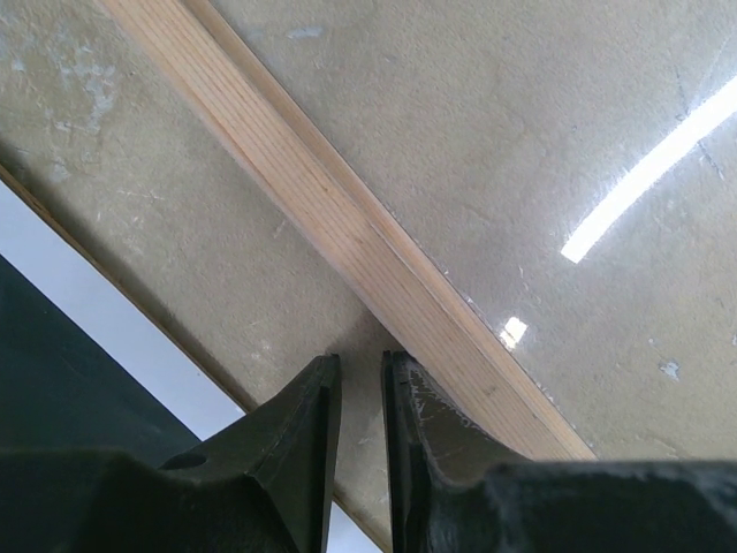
farther from viewpoint the surface at column 559, row 45 vs the surface at column 669, row 376: the surface at column 669, row 376
the surface at column 143, row 421 depth (from camera): 15.0 centimetres
the surface at column 522, row 217 distance to camera: 14.2 centimetres
the surface at column 108, row 354 depth value: 14.5 centimetres
lens-to-surface at column 485, row 319 distance: 14.8 centimetres
distance camera to the surface at column 561, row 327: 15.0 centimetres
